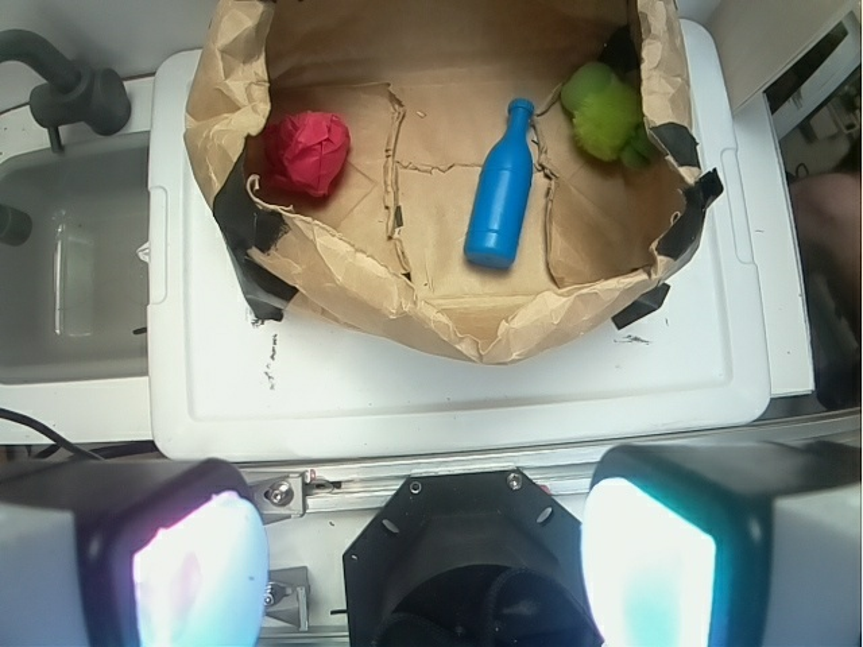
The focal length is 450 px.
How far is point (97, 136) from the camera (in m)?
0.317
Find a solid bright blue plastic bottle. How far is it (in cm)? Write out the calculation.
Pixel: (502, 201)
Edges: (486, 268), (523, 99)
Size in pixels = sqrt((523 - 486)**2 + (268 - 99)**2) = 173 px
True size ~ 11.4 cm
Depth = focal length * true size / size in pixels = 450 * 11.4 / 173 = 29.7 cm
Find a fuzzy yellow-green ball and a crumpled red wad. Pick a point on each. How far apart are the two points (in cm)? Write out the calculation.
Fuzzy yellow-green ball: at (604, 112), depth ~ 26.2 cm
Crumpled red wad: at (304, 152), depth ~ 25.8 cm
Gap in the image plane ~ 18.2 cm
Depth gap = 26.2 - 25.8 = 0.4 cm
Distance = sqrt(gap in the image plane**2 + depth gap**2) = sqrt(18.2**2 + 0.4**2) = 18.2 cm
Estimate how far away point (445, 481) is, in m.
0.276
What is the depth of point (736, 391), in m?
0.283
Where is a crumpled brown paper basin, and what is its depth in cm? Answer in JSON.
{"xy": [445, 332], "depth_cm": 17.3}
